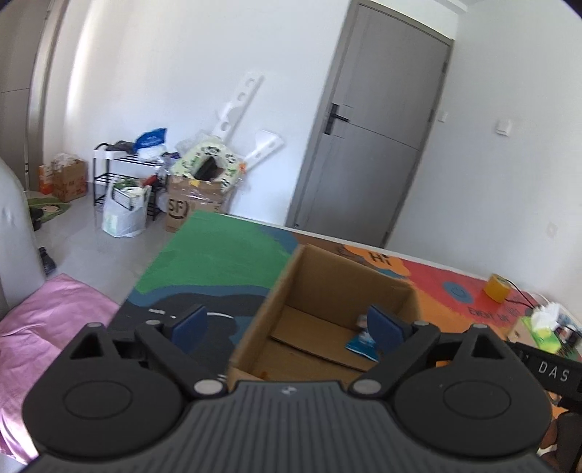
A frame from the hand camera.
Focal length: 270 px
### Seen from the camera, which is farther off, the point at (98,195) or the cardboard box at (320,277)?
The farther one is the point at (98,195).

